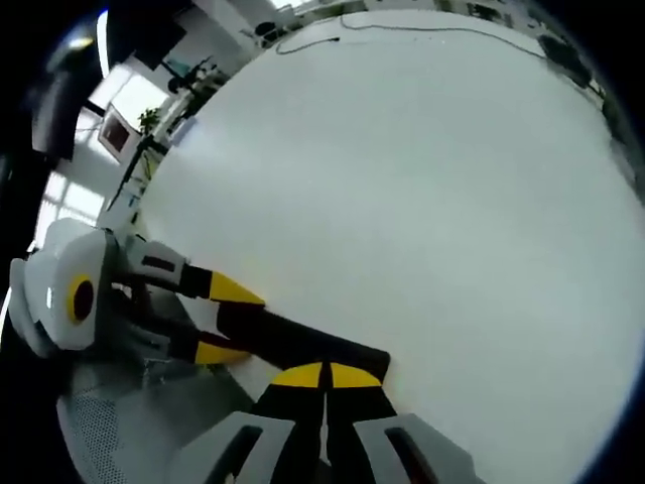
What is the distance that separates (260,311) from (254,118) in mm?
319

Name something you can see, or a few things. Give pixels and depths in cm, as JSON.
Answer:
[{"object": "remote", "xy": [293, 341], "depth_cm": 15.1}]

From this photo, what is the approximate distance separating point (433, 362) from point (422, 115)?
0.222 m

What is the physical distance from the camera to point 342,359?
0.434ft

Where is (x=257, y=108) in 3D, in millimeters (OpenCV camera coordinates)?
(-120, -280, 305)

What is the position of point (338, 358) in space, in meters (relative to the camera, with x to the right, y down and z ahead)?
(0.010, 0.066, 0.133)

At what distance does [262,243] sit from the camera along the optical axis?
7.80 inches

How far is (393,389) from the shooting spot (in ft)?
0.386

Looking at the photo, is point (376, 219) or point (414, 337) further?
point (376, 219)

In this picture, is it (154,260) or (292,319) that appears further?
(292,319)

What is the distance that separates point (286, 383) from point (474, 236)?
146 millimetres

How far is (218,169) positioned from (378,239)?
0.908ft

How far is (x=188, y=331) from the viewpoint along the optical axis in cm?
12.9

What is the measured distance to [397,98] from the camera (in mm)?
182

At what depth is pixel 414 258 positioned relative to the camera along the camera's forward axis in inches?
5.40

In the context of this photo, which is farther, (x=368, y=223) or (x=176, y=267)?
(x=368, y=223)

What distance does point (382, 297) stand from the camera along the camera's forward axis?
140mm

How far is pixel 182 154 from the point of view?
41.2cm
